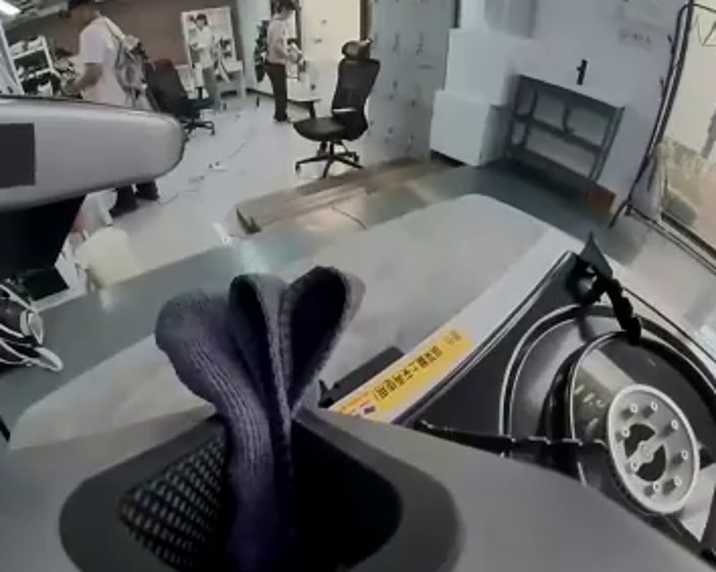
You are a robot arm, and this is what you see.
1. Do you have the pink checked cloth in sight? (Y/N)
N.
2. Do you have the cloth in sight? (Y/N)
Y.
